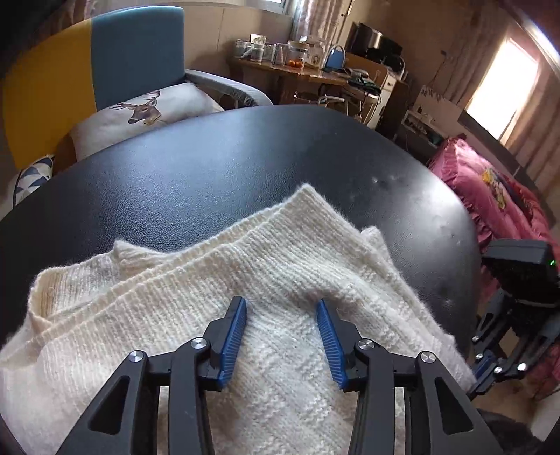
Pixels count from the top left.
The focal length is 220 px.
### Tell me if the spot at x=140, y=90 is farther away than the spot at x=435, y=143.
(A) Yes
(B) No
(B)

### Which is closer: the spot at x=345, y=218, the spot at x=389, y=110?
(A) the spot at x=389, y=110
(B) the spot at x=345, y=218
(B)

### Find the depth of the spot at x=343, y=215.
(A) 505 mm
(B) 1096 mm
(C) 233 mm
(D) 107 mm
(C)

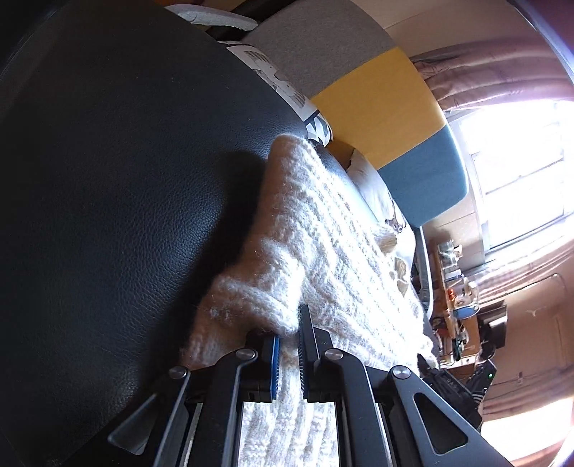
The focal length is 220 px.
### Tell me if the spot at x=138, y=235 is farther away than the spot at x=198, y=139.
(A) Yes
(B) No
(B)

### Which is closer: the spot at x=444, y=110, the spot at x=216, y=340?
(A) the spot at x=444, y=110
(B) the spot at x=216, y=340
(B)

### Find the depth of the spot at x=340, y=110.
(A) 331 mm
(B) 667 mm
(B)

